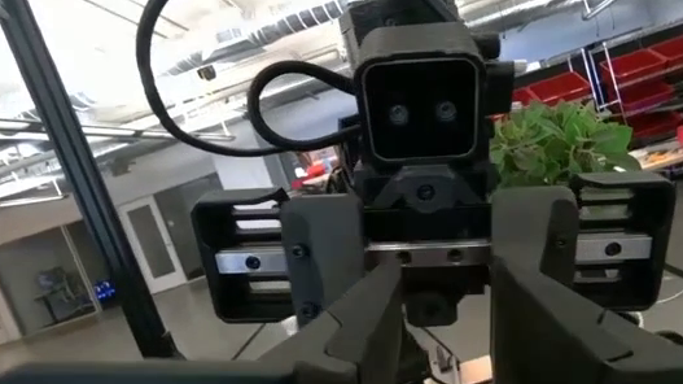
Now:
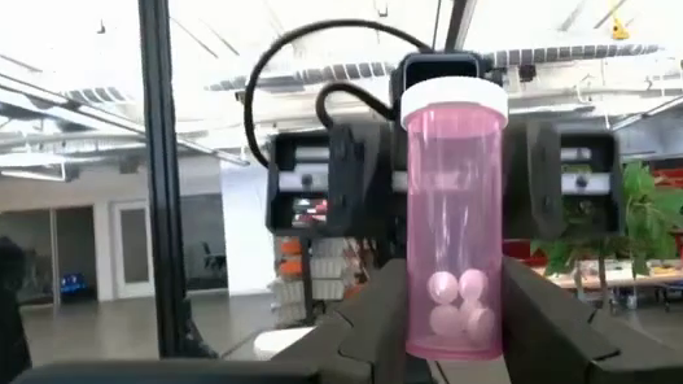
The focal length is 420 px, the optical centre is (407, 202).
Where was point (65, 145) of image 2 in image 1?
[48, 164]
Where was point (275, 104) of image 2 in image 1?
[241, 72]
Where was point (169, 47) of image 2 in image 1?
[65, 88]
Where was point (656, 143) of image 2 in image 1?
[643, 17]
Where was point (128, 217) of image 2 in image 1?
[136, 216]
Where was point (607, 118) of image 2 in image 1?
[586, 2]
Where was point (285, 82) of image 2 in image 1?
[243, 47]
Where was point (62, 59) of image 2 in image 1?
[10, 78]
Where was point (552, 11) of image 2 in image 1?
out of view
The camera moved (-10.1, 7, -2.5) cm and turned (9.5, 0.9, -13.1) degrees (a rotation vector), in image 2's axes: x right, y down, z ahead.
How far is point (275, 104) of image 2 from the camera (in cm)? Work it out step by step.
Match in image 1: (241, 72)
Lens distortion: small
With the camera's turn undone = (241, 72) rotated by (-9.5, -0.9, 13.1) degrees = (266, 111)
Parallax in x = 266 − 275 = -9 px, too small to triangulate
Depth by eye ≈ 482.8 cm
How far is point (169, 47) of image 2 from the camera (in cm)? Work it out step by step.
Match in image 1: (65, 88)
Lens distortion: small
With the camera's turn undone = (65, 88) rotated by (-9.5, -0.9, 13.1) degrees = (96, 87)
Parallax in x = 96 − 169 = -73 px
Pixels from centre = 96 − 407 = -311 px
Depth = (focal length × move right − pixels from centre × move ahead) ÷ parallax = (420 × (-10.1) − (-311) × (-2.5)) ÷ (-73) = (-4242 − 777.5) ÷ (-73) = -5019.5 ÷ (-73) = 68.8 cm
